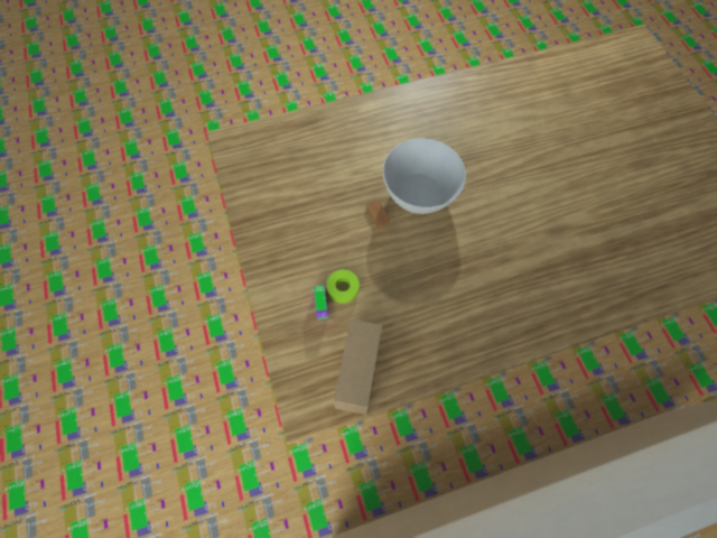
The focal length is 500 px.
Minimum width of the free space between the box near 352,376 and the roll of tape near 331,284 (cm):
6.8cm
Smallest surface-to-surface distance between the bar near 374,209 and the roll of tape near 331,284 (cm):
13.2cm
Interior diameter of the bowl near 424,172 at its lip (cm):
18.1cm
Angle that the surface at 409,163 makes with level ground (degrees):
62°
